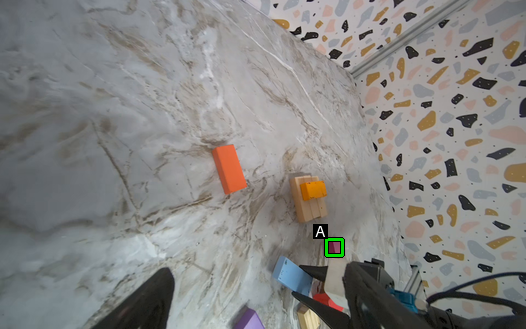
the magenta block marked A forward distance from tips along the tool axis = 195 millimetres
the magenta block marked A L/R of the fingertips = right
